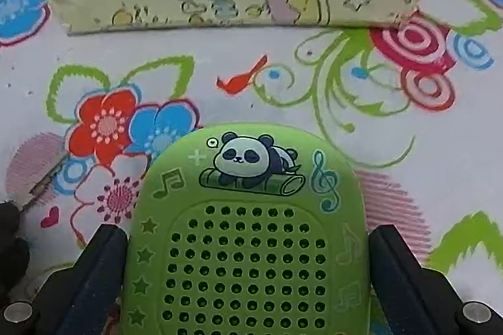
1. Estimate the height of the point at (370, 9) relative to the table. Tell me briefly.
It's 0.7 inches up.
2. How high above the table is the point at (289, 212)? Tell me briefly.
Its height is 1.1 inches.
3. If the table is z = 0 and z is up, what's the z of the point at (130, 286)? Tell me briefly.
Its height is 1.0 inches.
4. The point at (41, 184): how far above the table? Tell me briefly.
It's 0.0 inches up.
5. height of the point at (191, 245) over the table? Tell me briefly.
It's 1.0 inches up.
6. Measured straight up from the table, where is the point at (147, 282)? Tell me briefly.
It's 1.0 inches up.
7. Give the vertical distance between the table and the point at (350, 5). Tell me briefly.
Its height is 0.8 inches.
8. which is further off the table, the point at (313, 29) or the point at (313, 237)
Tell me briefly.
It's the point at (313, 237).
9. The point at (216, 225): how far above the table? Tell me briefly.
Its height is 1.1 inches.
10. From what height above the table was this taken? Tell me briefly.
It's 5.4 inches up.
